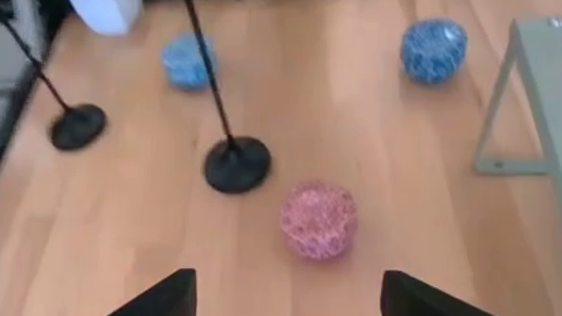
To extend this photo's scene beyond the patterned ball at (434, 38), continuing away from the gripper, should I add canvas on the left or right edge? right
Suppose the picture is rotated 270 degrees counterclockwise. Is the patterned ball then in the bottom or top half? bottom
